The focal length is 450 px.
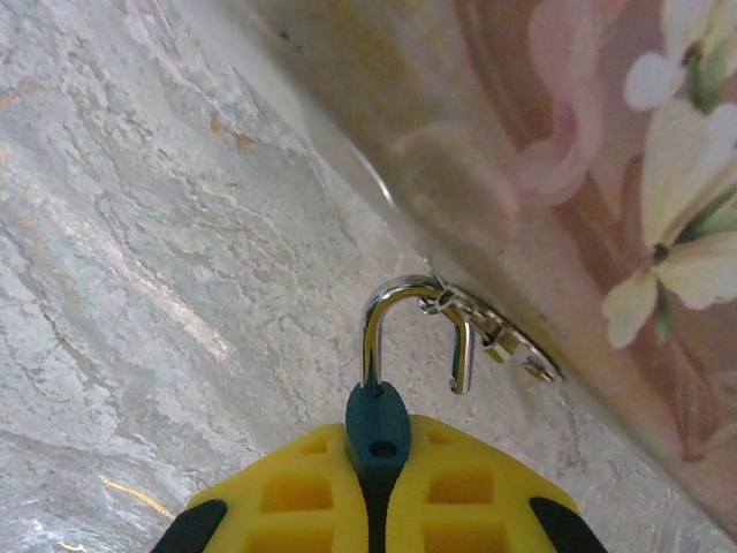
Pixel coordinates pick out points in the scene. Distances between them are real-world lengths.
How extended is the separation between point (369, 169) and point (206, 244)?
49mm

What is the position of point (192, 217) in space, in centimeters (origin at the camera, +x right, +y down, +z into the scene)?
(-4.7, -1.6, 12.0)

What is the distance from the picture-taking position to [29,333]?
123mm

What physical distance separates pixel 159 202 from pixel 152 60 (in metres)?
0.034

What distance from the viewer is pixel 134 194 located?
115 millimetres

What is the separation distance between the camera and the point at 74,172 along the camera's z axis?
0.362ft

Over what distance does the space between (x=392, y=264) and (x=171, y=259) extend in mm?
63

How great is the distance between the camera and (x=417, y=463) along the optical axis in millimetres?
73

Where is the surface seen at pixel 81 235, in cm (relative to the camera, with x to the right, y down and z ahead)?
(-7.5, -1.1, 11.6)

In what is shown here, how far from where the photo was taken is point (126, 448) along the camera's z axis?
0.143m

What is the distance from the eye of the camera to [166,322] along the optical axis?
0.130 meters

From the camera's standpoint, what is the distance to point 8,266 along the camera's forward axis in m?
0.116

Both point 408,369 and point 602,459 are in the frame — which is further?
point 602,459

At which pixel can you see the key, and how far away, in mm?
[377, 421], 82 mm

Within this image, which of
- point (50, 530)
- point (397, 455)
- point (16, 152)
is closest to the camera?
point (397, 455)

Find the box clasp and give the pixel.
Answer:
(507, 342)

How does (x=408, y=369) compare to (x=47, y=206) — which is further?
(x=408, y=369)

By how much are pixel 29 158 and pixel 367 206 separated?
0.278 feet

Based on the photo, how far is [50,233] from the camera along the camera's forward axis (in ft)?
0.376
